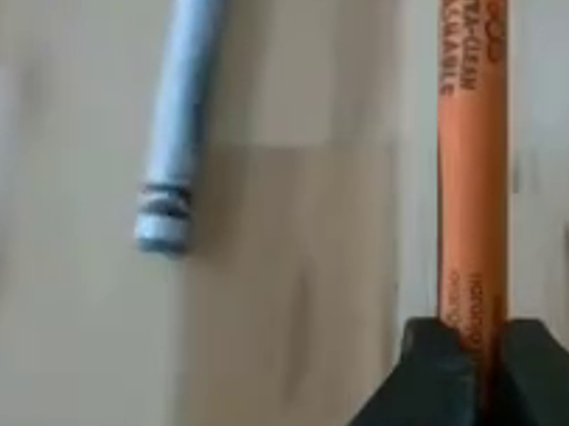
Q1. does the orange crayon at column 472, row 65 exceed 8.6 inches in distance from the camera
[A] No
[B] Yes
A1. [A] No

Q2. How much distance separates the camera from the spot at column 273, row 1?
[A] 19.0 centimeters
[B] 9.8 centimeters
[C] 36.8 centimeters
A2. [A] 19.0 centimeters

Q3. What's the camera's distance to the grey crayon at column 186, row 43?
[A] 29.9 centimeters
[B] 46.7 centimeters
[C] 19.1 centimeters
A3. [C] 19.1 centimeters

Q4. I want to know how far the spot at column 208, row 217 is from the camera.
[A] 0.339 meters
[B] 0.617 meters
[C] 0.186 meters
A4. [C] 0.186 meters

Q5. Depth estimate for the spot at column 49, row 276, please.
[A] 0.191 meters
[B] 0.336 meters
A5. [A] 0.191 meters

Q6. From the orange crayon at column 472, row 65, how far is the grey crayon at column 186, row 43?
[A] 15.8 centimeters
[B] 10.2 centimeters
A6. [B] 10.2 centimeters

